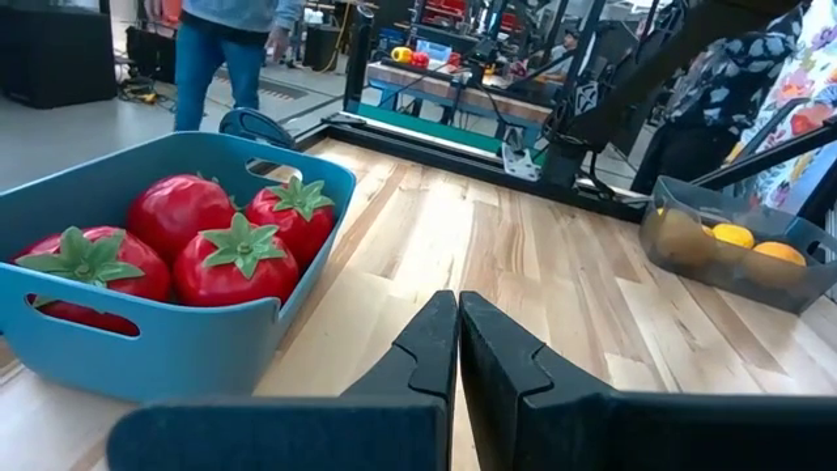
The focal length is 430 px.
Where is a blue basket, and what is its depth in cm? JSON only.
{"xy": [196, 353], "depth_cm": 17.8}
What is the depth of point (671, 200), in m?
0.511
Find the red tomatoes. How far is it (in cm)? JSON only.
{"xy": [236, 255], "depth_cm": 23.0}
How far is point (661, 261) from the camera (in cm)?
51.5
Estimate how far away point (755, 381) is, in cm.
34.9
